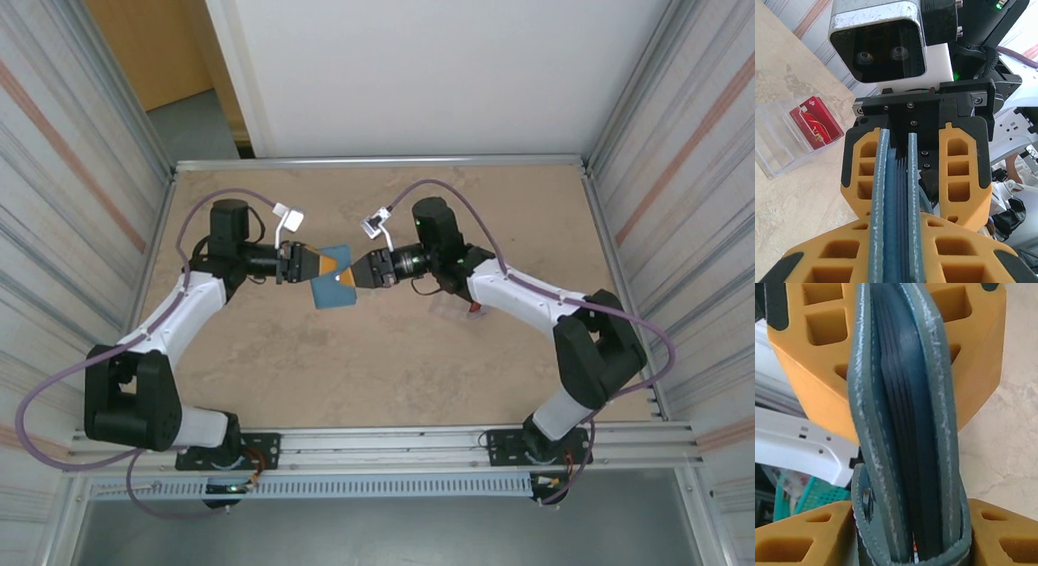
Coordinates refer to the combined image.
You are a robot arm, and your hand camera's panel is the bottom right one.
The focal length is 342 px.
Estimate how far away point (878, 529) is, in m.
0.066
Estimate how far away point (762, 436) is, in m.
0.367
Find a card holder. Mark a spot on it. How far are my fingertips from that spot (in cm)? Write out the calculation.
Where the fingertips would meet: at (907, 515), depth: about 9.4 cm
Card holder: at (902, 403), depth: about 5.4 cm
Forward = object depth - fingertip depth = 5.4 - 9.4 = -4.0 cm
Right of the fingertips: about -0.1 cm
Down from the fingertips: about -3.2 cm
Straight-line distance = sqrt(forward^2 + right^2 + down^2) = sqrt((-4.0)^2 + (-0.1)^2 + (-3.2)^2) = 5.1 cm
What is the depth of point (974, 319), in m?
0.083
